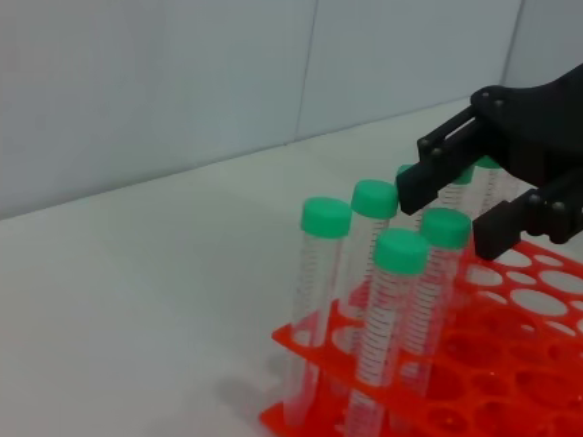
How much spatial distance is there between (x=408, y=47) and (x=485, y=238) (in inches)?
20.55

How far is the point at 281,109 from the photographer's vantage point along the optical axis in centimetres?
71.8

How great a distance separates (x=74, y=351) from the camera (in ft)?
1.347

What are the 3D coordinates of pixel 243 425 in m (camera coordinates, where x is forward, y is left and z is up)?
(0.380, 0.022, -0.096)

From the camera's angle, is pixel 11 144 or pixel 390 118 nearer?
pixel 11 144

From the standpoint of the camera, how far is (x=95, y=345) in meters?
0.418

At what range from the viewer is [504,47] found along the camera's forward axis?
0.974 metres

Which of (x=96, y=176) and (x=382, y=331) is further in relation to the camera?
(x=96, y=176)

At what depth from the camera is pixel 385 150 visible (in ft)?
2.512

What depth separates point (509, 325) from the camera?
0.406 meters

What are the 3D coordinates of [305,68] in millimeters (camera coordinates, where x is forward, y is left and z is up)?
(719, -12, 132)

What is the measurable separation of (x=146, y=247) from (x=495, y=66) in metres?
0.598

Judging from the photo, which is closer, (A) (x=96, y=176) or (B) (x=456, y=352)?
(B) (x=456, y=352)

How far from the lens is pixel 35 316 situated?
43.3 cm

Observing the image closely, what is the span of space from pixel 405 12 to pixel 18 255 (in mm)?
469

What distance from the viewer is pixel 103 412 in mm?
374

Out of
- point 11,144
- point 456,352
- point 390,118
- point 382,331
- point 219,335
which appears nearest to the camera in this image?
point 382,331

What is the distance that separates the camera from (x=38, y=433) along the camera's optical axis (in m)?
0.354

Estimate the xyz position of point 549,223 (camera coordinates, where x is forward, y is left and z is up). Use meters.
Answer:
(0.338, -0.104, -0.002)

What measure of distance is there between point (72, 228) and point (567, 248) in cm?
35.9

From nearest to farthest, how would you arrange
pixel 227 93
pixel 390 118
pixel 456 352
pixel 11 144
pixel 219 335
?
1. pixel 456 352
2. pixel 219 335
3. pixel 11 144
4. pixel 227 93
5. pixel 390 118

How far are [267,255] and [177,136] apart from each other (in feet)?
0.494

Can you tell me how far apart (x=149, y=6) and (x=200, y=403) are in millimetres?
298
